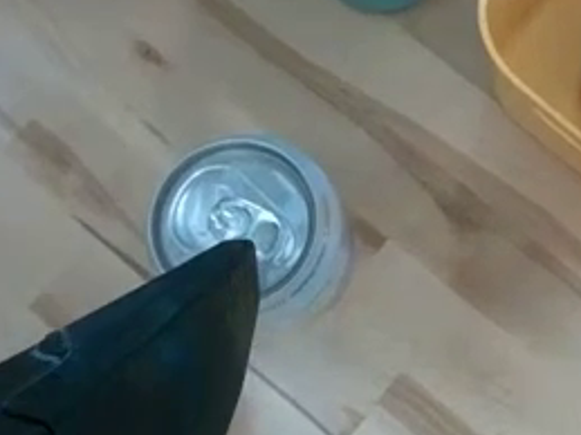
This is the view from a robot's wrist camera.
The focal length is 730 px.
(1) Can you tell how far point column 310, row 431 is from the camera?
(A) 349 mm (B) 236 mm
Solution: A
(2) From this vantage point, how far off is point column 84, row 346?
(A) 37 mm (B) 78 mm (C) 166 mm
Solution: B
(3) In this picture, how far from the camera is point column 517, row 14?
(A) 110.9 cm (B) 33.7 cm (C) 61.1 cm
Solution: B
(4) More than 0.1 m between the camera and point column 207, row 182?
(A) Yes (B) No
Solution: A
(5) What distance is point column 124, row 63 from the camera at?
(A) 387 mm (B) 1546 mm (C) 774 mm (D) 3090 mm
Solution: A
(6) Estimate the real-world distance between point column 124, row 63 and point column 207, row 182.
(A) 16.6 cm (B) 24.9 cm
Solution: A
